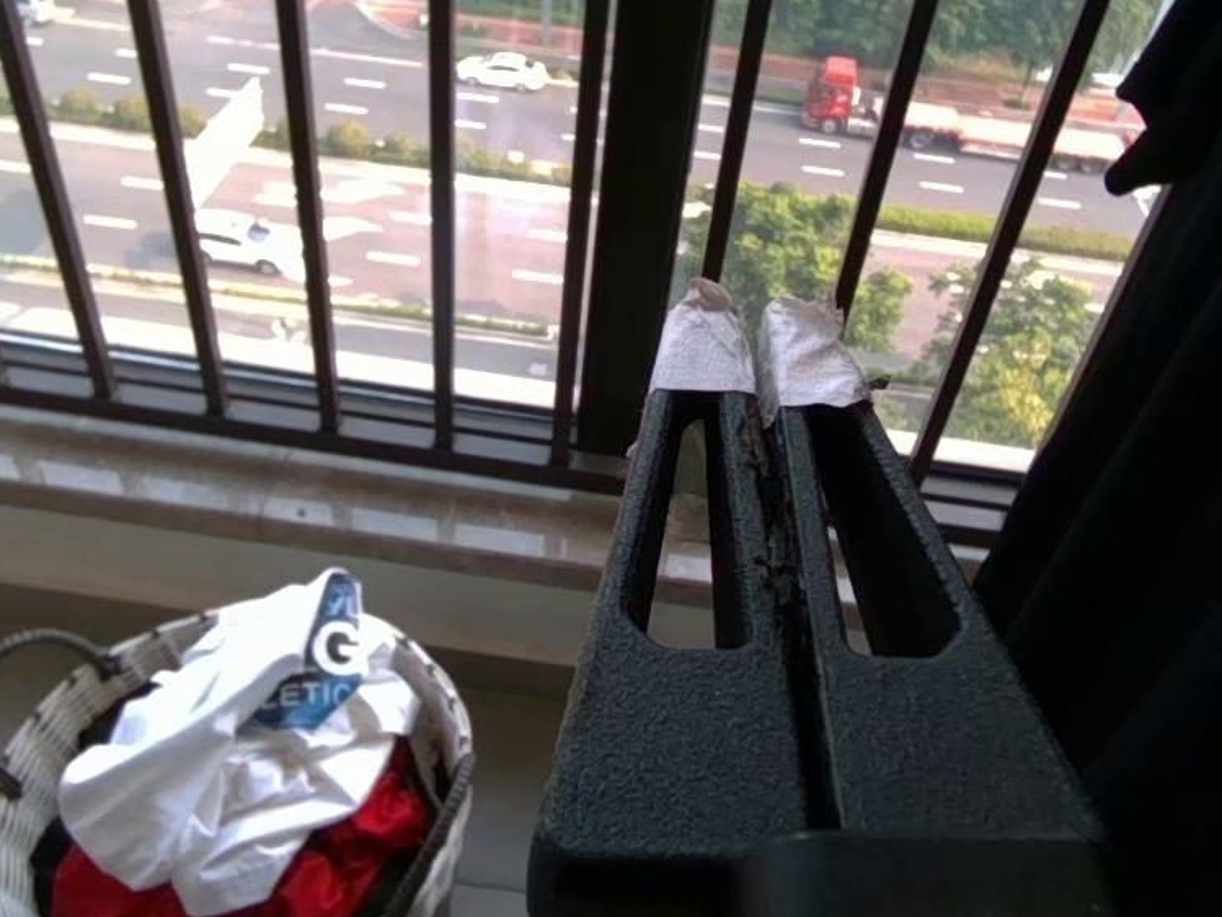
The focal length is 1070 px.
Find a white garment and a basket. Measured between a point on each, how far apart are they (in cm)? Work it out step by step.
White garment: pixel (194, 798), depth ≈ 75.5 cm
Basket: pixel (22, 777), depth ≈ 86.6 cm
Difference across the image ≈ 19.4 cm
Depth difference = 86.6 − 75.5 = 11.1 cm
Straight-line distance = √(difference across the image² + depth difference²) = √(19.4² + 11.1²) = 22.4 cm
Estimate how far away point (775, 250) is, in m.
1.059
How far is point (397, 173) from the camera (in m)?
1.029
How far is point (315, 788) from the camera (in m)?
0.807
